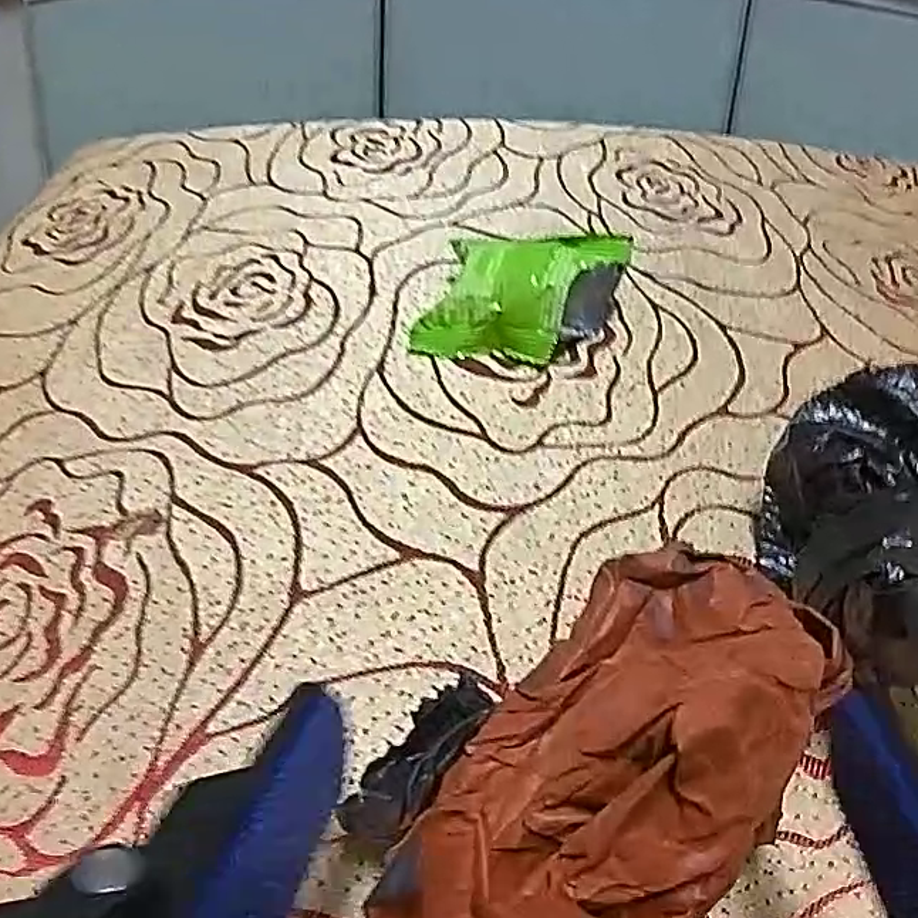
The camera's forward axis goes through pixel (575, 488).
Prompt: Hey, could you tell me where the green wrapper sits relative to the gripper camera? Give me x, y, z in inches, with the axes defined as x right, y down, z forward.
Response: (-0.6, -2.1, 10.1)

